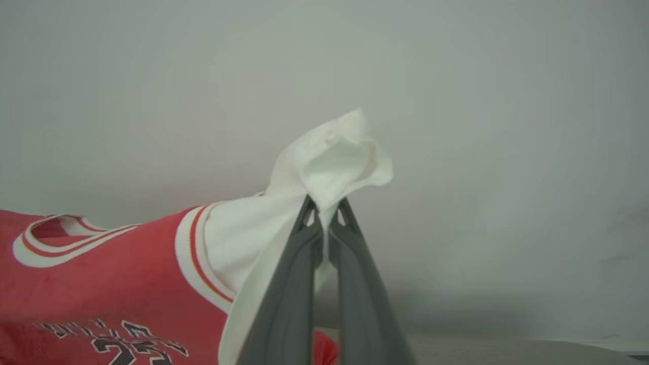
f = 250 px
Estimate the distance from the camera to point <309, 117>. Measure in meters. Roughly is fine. The depth is 0.26 m.
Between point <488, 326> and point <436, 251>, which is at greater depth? It would be point <488, 326>.
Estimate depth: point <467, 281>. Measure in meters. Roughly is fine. The camera is 0.40 m from point <467, 281>.
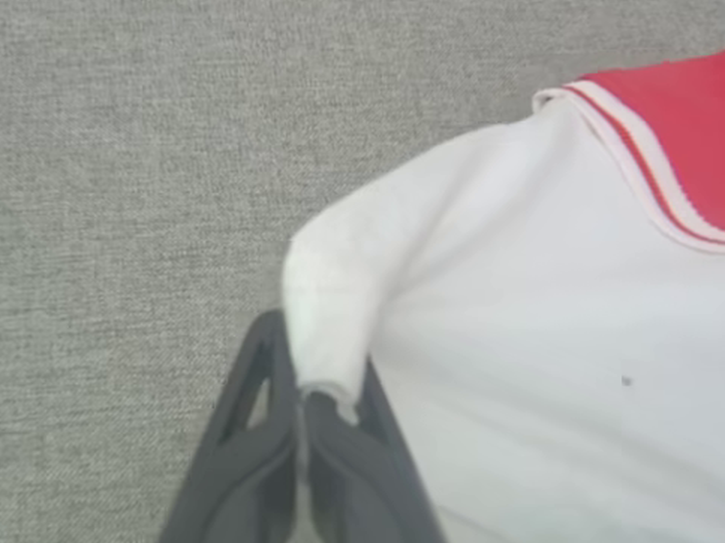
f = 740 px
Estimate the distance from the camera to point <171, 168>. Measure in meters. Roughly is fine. The depth is 0.20 m.
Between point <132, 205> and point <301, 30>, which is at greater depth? It would be point <301, 30>.
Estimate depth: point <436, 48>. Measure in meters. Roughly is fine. The camera is 0.23 m from point <436, 48>.
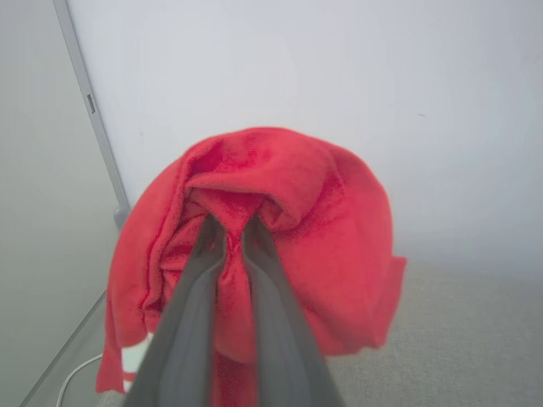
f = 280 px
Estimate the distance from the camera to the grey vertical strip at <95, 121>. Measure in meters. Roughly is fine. The depth is 0.54 m.
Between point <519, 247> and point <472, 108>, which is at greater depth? It would be point <519, 247>.
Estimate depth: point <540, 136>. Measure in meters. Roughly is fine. The camera is 0.41 m from point <540, 136>.
